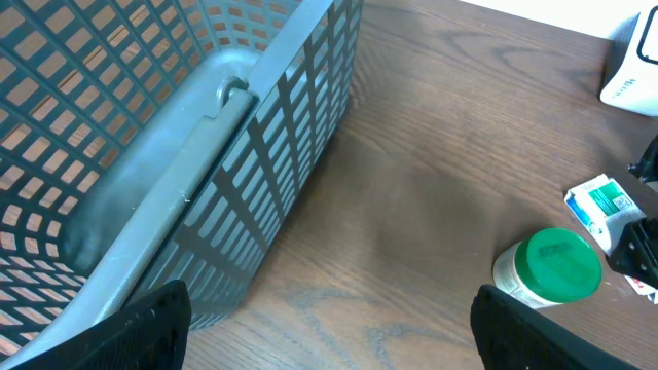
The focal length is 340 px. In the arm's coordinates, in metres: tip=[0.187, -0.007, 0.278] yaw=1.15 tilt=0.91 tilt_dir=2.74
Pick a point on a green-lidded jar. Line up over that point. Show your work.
Green-lidded jar: pixel (547, 270)
Where the gripper would land: (333, 336)
Gap right in the image ≈ 0.192 m
Gap up in the image ≈ 0.053 m
Image right, in the arm's axes = (cos(yaw), sin(yaw)) = (cos(1.15), sin(1.15)) = (0.408, 0.913)
Image up, in the arm's axes = (-sin(yaw), cos(yaw)) = (-0.913, 0.408)
Move = gap right × image right + gap up × image up = 0.192 × (0.408, 0.913) + 0.053 × (-0.913, 0.408) = (0.030, 0.197) m
Target = tip + move = (0.187, -0.007) + (0.030, 0.197) = (0.217, 0.190) m
Length of the move = √(0.030² + 0.197²) = 0.199 m
Lined up already (within 0.02 m)? 0.199 ≥ 0.02, so no
